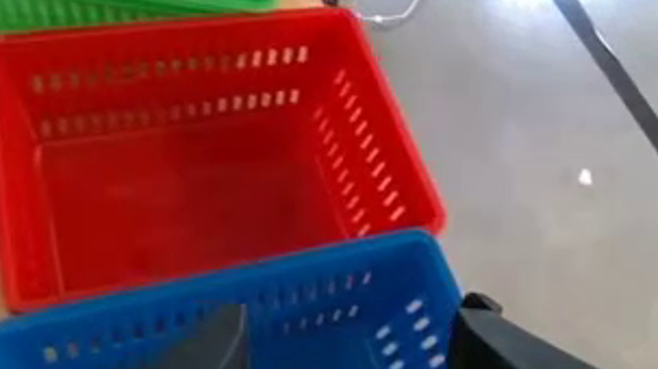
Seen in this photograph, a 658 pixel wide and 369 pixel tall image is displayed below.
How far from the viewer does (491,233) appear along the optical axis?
164.1 centimetres

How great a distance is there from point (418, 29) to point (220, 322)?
1950 millimetres

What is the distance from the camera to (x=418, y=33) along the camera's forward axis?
197.0cm

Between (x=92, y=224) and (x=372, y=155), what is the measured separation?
12.4cm

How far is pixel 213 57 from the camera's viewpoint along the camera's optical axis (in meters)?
0.315

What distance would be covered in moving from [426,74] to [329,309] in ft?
5.465

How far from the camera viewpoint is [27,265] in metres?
0.238

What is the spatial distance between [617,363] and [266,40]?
143.7cm

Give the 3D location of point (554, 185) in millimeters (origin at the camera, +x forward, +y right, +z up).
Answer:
(1770, 552, -4)

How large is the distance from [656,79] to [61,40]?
2.108 m

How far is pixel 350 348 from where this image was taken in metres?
0.286

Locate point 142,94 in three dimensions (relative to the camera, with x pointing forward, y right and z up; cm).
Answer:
(31.7, -8.5, 4.1)

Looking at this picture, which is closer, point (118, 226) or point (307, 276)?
point (307, 276)

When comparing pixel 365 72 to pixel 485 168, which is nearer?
pixel 365 72

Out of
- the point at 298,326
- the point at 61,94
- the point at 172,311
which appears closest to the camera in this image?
the point at 172,311

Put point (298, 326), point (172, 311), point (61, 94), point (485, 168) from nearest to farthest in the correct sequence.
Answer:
point (172, 311)
point (298, 326)
point (61, 94)
point (485, 168)

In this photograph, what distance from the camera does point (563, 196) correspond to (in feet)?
5.769

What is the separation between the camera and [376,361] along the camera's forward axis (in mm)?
285

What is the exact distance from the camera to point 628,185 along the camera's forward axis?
1.828 meters

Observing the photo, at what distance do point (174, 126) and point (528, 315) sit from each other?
52.62 inches

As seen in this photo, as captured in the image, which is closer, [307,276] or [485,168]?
[307,276]

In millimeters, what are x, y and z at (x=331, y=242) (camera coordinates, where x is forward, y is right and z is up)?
(322, 0, -26)

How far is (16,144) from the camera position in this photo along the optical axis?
0.269 m
